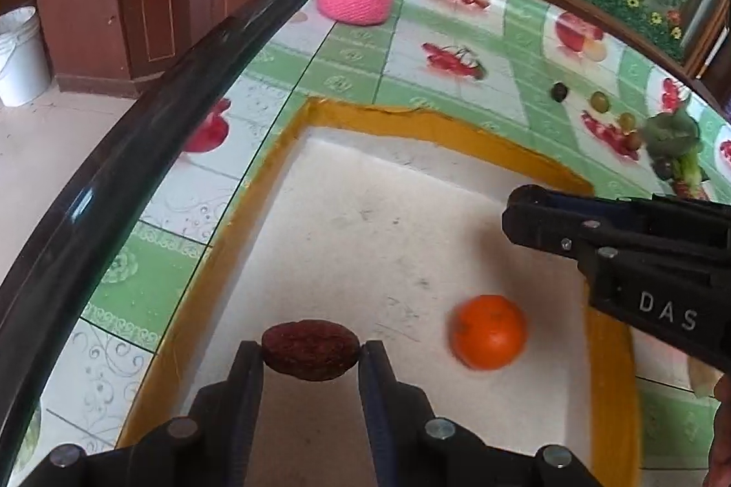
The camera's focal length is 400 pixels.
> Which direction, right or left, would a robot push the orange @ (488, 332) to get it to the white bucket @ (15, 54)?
Left.
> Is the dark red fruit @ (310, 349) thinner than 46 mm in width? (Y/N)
Y.
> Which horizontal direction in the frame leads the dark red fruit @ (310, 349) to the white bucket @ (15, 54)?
Left.
